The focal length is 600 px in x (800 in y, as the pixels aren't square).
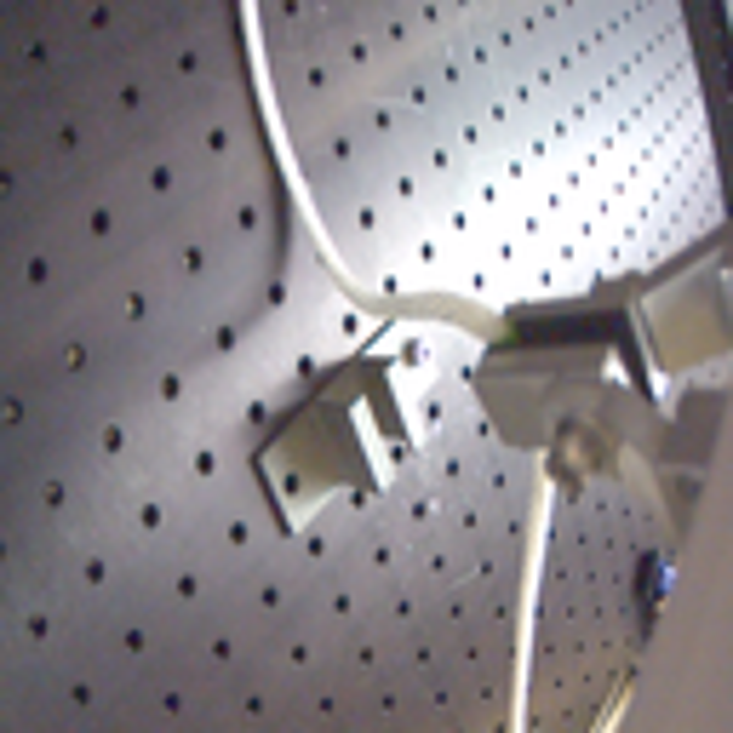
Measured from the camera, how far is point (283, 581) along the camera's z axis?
0.775 feet

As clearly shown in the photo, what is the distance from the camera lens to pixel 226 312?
218 millimetres

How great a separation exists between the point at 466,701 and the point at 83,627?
203mm

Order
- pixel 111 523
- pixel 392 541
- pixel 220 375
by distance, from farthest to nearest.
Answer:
1. pixel 392 541
2. pixel 220 375
3. pixel 111 523

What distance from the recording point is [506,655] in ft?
1.057

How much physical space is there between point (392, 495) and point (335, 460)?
3.8 cm

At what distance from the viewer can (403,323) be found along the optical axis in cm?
26.4

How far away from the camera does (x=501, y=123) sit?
1.000 feet

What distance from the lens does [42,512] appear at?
179 mm

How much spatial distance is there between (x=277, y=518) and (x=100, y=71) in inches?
5.63

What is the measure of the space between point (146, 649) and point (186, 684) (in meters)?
0.020

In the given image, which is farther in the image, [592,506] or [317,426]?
[592,506]

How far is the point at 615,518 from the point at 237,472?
27.6 cm

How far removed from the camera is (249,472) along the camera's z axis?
0.226 m

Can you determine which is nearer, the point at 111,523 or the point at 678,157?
the point at 111,523

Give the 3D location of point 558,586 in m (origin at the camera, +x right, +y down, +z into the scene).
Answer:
(0.114, 0.100, 0.349)

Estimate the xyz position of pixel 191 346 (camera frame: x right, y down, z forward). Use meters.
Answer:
(-0.065, -0.007, 0.211)

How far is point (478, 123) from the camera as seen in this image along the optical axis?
294 mm

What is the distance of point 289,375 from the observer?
0.771 ft

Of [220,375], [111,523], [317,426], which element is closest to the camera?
[111,523]

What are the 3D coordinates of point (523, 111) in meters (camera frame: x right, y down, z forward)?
(0.084, -0.108, 0.316)

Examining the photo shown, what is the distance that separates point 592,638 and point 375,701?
0.613 ft

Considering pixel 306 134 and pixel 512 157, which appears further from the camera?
pixel 512 157
